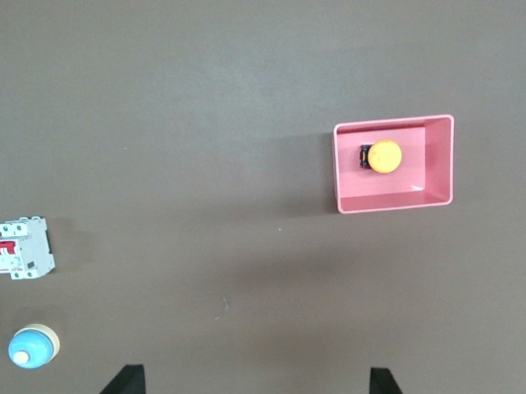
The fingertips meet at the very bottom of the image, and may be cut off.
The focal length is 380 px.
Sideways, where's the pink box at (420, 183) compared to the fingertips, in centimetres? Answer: 20.4 cm to the right.
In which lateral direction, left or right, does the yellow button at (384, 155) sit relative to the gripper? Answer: From what I can see, right.
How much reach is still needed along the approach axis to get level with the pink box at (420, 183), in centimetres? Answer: Looks like 38.6 cm.
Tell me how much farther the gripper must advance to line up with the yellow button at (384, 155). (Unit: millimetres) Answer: The yellow button at (384, 155) is 297 mm ahead.
